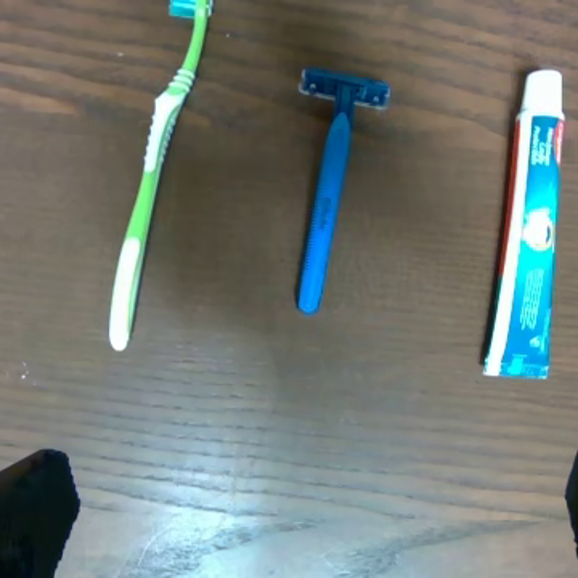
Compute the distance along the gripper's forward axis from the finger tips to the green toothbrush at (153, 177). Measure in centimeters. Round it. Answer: Estimated 16 cm.
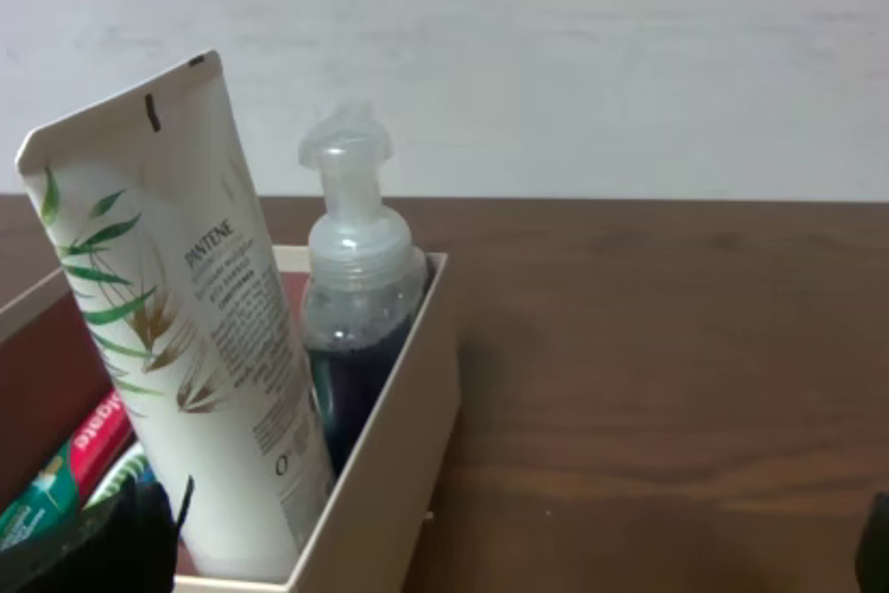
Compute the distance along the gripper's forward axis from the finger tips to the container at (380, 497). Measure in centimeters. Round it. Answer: Estimated 12 cm.
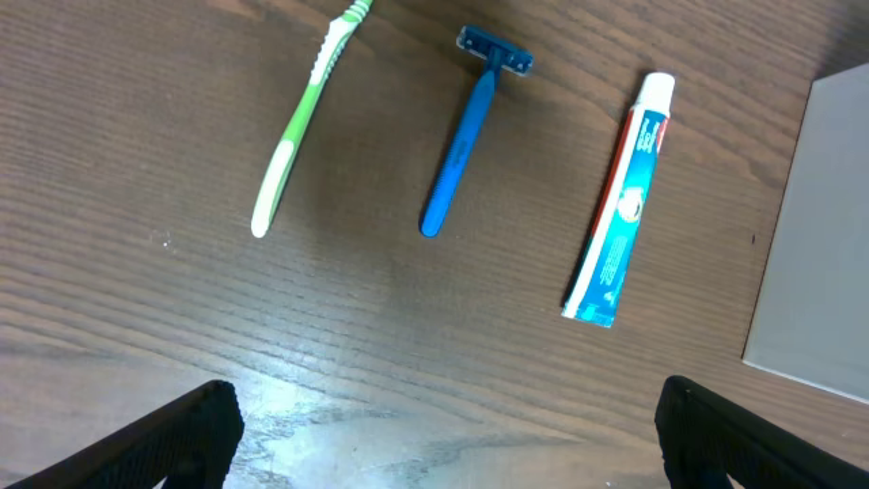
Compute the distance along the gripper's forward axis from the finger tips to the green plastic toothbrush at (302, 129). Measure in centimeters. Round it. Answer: Estimated 15 cm.
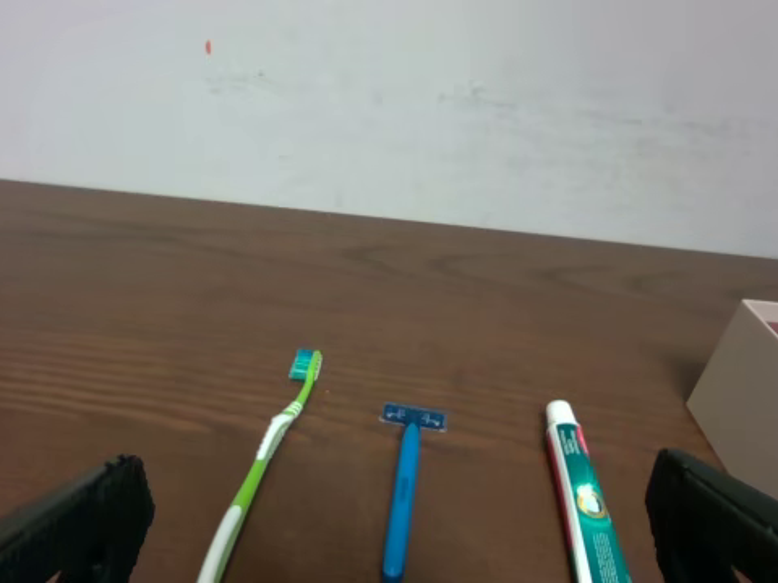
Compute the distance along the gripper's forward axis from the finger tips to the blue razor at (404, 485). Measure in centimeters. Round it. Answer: Estimated 13 cm.
